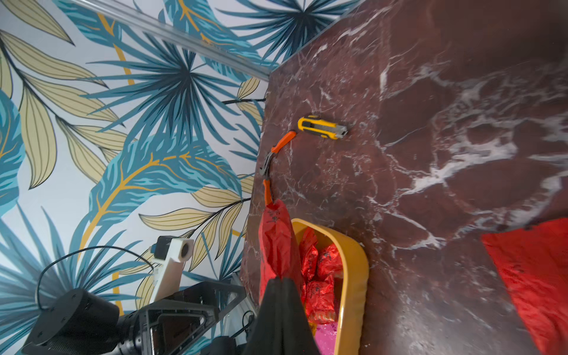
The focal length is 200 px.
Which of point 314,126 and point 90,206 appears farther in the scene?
point 90,206

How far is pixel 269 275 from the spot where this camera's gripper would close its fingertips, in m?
0.015

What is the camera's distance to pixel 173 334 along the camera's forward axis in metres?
0.235

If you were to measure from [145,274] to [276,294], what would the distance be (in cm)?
74.5

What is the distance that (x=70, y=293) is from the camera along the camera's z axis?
10.02 inches

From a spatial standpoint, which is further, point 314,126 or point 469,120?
point 314,126

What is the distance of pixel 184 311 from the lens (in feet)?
0.778

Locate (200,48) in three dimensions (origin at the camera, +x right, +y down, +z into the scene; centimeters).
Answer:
(-25.9, -38.8, 65.8)

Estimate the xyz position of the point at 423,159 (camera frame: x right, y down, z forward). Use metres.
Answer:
(0.186, -0.019, 0.256)

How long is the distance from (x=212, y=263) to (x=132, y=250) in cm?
25.7

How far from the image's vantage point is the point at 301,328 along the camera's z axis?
2.53 inches

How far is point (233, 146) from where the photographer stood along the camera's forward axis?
2.457 ft

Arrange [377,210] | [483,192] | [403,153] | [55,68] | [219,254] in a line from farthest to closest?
[219,254] → [55,68] → [377,210] → [403,153] → [483,192]

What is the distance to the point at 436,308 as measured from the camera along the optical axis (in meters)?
0.225

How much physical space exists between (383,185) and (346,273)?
0.430 ft

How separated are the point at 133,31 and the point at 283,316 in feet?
2.613

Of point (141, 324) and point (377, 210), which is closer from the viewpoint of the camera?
point (141, 324)

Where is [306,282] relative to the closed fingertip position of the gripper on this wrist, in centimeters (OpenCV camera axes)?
(4.8, 12.6, 25.3)

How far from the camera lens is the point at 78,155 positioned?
0.540m

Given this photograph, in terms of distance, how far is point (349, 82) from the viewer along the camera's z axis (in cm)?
38.4

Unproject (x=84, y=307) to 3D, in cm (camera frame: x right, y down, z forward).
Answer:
(-23.7, 15.1, 24.2)

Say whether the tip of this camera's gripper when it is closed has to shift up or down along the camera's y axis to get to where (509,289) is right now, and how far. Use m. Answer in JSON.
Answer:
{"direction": "down", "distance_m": 0.039}

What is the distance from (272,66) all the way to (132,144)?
0.515 metres

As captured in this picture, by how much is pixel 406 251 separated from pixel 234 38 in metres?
0.673

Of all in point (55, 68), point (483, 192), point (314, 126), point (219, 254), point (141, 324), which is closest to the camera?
point (483, 192)

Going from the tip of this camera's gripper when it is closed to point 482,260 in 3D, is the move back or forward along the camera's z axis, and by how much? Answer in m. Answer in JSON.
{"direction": "forward", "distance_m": 0.103}

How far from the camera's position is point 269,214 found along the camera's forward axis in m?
0.149
